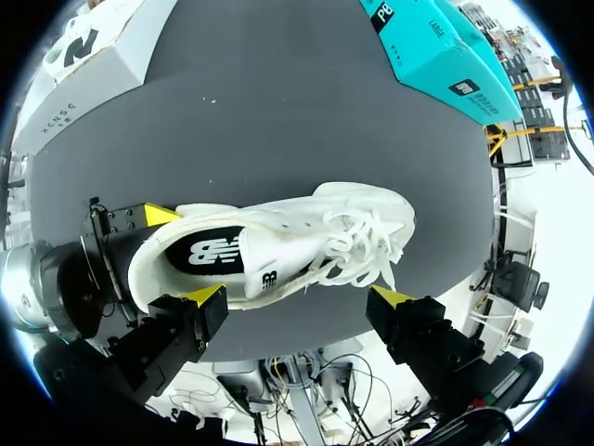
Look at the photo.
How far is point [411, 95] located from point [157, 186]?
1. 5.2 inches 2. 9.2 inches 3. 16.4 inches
3

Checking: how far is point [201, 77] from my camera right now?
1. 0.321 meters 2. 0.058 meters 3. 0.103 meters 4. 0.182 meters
4

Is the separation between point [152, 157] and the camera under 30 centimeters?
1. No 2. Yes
2

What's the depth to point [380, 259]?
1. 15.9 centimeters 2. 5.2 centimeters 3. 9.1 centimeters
1

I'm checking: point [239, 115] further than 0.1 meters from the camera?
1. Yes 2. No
1

